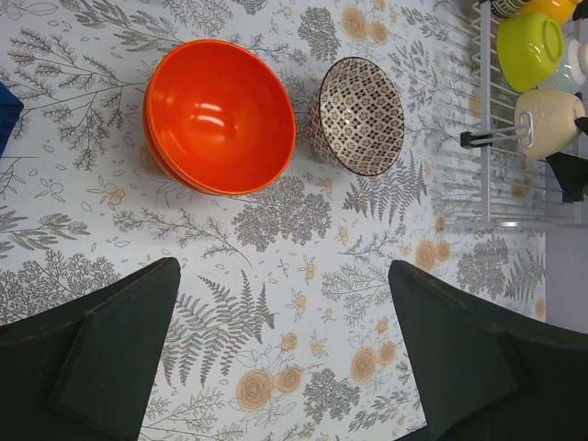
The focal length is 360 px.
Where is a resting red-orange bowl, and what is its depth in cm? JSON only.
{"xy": [221, 121], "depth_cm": 29.1}
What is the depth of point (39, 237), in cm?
26.1
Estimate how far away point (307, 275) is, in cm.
38.9
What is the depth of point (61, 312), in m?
0.087
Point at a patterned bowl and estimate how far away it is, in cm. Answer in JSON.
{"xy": [356, 115], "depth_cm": 40.5}
